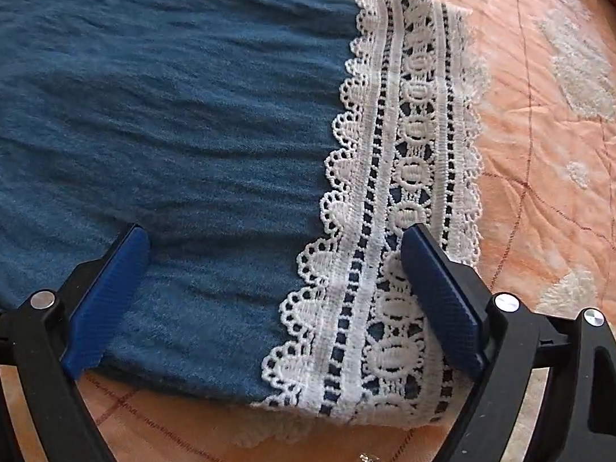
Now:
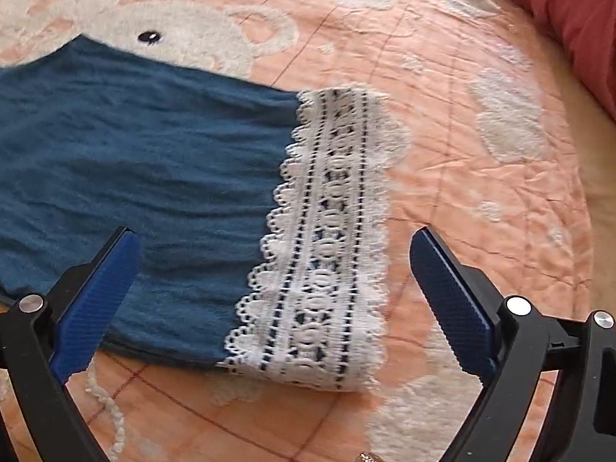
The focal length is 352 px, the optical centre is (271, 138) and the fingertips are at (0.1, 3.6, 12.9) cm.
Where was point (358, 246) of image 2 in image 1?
[450, 216]
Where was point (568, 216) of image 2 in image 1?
out of view
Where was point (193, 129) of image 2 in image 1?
[213, 32]
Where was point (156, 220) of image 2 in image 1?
[156, 161]
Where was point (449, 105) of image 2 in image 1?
[522, 40]
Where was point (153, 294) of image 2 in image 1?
[148, 282]
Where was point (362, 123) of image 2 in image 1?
[444, 42]
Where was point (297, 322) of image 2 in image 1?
[370, 336]
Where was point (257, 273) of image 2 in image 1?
[311, 254]
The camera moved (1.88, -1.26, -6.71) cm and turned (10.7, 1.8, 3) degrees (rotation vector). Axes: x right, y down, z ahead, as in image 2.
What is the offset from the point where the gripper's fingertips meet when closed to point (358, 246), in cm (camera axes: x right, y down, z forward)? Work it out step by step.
In image 1: (450, 216)
Lens distortion: too large to triangulate
Depth ≈ 17.9 cm
Right of the camera ≈ 4.7 cm
Down from the camera ≈ 5.8 cm
Offset = (right, down, depth) - fingertips = (4.7, 5.8, 17.9) - (0.1, 3.6, 12.9) = (4.6, 2.2, 5.0) cm
Would the fingertips close on that exact spot? no
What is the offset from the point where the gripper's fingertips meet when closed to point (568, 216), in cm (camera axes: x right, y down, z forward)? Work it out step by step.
In image 1: out of view, so can't triangulate
Depth ≈ 20.4 cm
Right of the camera ≈ 24.1 cm
Down from the camera ≈ 6.3 cm
Offset = (right, down, depth) - fingertips = (24.1, 6.3, 20.4) - (0.1, 3.6, 12.9) = (24.0, 2.7, 7.5) cm
Would the fingertips close on that exact spot? no
